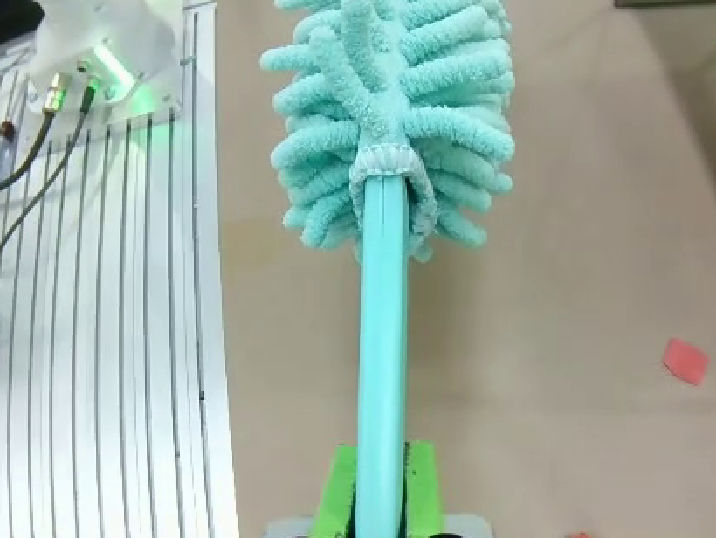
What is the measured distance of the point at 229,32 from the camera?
1.958ft

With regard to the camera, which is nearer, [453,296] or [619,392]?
[619,392]

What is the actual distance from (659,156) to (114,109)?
61.7 cm

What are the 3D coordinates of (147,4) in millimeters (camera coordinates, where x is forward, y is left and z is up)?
(723, 265, 339)

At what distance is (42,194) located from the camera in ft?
2.346

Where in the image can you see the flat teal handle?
(379, 385)

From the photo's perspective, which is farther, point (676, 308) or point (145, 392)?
point (145, 392)

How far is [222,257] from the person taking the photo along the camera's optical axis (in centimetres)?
49.7

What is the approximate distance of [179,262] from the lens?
658mm

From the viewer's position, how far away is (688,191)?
1.522 feet

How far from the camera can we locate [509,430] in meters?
0.414

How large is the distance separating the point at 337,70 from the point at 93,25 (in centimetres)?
64.9

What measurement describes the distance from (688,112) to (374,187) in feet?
1.559

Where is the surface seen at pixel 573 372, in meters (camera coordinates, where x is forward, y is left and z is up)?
(0.423, -0.152, -0.072)

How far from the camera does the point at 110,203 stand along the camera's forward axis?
699 millimetres

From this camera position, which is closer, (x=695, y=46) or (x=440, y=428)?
(x=440, y=428)

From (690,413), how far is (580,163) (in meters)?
0.214

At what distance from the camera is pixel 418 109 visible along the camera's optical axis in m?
0.141
